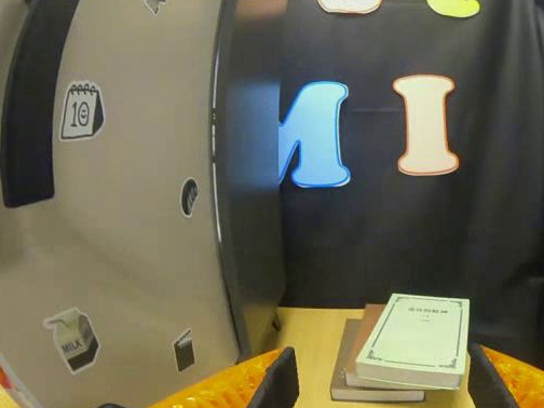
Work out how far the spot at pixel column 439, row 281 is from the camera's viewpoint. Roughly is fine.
about 78 centimeters
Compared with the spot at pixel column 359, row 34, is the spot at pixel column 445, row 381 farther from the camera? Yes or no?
no
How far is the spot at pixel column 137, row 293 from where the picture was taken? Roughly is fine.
about 27 centimeters
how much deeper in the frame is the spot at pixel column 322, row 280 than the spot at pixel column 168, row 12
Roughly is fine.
about 58 centimeters
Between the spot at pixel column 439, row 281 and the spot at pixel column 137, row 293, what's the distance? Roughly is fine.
about 76 centimeters
